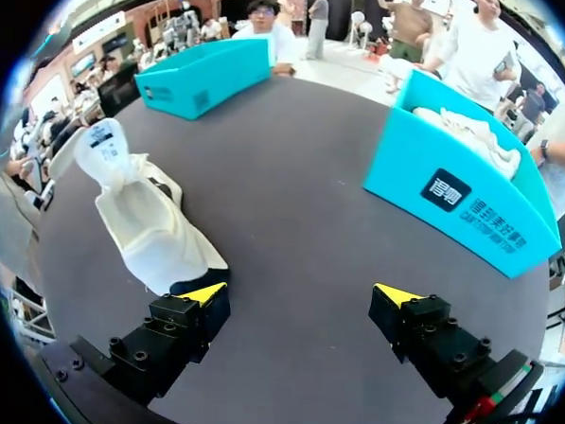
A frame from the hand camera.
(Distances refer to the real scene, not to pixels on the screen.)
direct distance point column 353, row 378–point column 443, row 316: 165 millimeters
viewer distance to point column 265, row 154: 326 millimeters
farther of point column 344, row 100 and point column 443, row 316: point column 344, row 100
point column 387, row 95 distance to camera: 2166 millimeters
